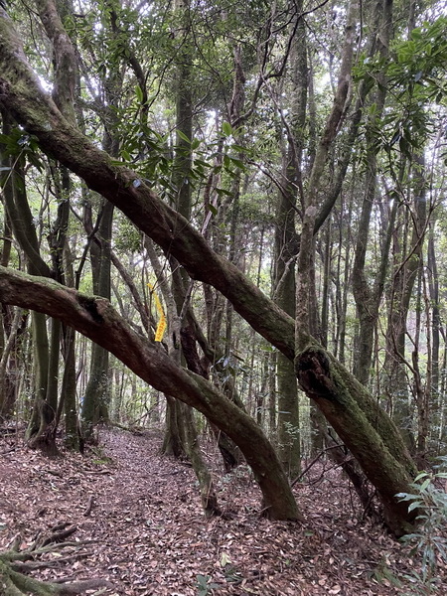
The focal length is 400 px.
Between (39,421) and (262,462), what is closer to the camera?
(262,462)

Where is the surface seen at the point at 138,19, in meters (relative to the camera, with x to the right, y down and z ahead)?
(-1.33, -4.37, 6.34)

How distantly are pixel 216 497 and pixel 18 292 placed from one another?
128 inches

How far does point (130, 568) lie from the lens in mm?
3713

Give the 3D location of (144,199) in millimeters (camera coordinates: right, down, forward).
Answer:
(-791, -990, 4055)

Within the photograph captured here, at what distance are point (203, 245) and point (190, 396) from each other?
158cm

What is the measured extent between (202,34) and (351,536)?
7423mm

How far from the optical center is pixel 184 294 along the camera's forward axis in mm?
6398

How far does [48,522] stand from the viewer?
4559mm

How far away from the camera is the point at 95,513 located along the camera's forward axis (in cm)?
516

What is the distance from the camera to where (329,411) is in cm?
405

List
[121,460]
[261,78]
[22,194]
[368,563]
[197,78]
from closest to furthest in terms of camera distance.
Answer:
[368,563], [261,78], [22,194], [197,78], [121,460]

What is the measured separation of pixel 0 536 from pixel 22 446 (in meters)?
3.50

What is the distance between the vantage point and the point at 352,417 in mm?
4059

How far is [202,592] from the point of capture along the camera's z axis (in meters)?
3.32

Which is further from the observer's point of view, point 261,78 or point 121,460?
point 121,460

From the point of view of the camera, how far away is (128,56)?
19.7 ft

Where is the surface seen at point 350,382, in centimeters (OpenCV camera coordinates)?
(139, 93, 445)

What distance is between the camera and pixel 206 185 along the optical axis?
13.8 feet

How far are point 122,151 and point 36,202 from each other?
1274 centimetres

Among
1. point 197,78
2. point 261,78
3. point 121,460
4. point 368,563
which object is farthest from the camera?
point 121,460

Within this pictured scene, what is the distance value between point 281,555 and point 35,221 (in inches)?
236

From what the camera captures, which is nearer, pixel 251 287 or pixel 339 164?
pixel 251 287
